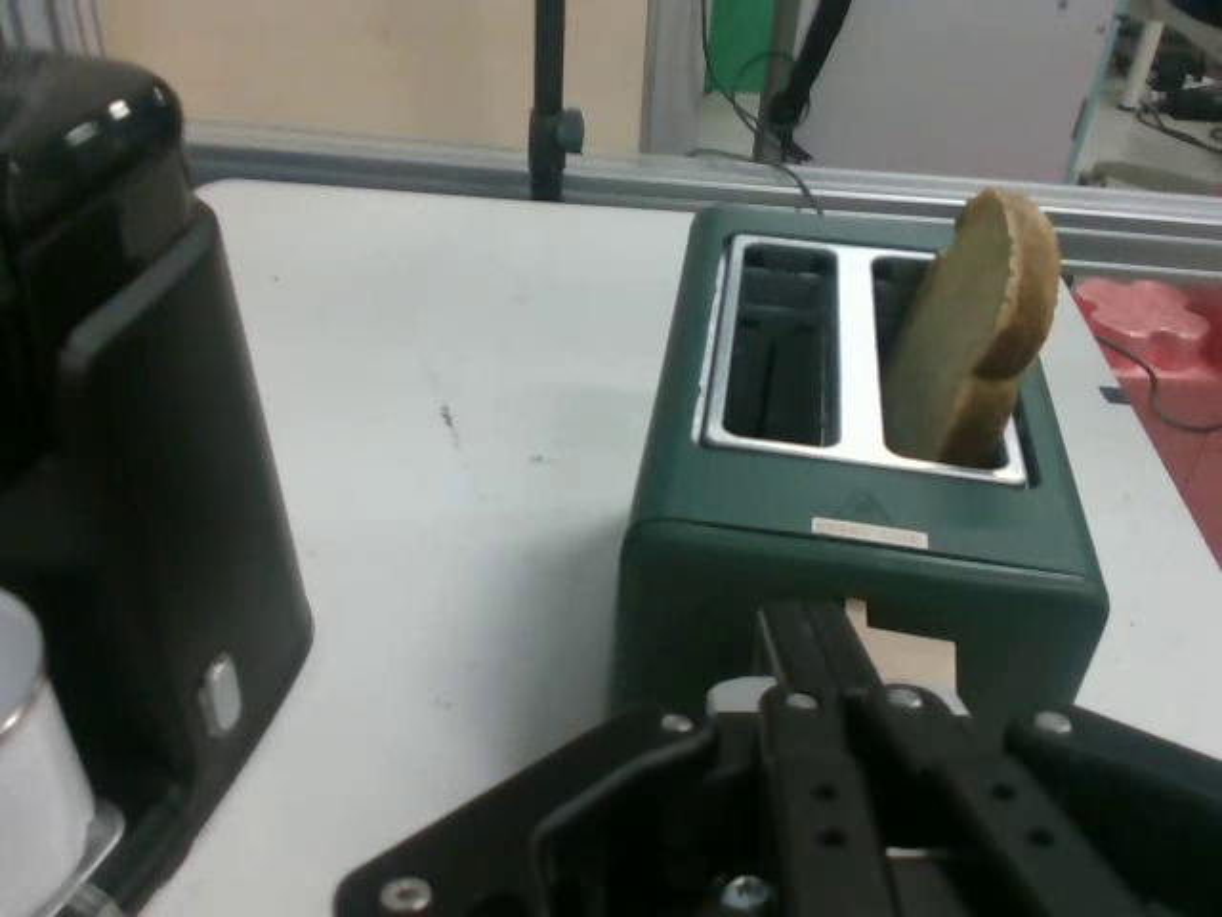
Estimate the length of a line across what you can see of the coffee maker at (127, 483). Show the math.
Physical span ≈ 25.3 cm
Edge pixels: (26, 52), (207, 818)
Apparent span = √((207 − 26)² + (818 − 52)²) = 787 px
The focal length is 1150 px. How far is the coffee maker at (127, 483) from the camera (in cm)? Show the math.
Depth = focal length × physical span / apparent span = 1150 × 25.3 / 787 = 37.0 cm
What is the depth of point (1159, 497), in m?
0.59
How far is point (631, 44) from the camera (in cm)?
102.5
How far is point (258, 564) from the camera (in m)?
0.42
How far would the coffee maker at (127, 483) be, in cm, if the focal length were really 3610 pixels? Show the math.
Depth = focal length × physical span / apparent span = 3610 × 25.3 / 787 = 116.1 cm
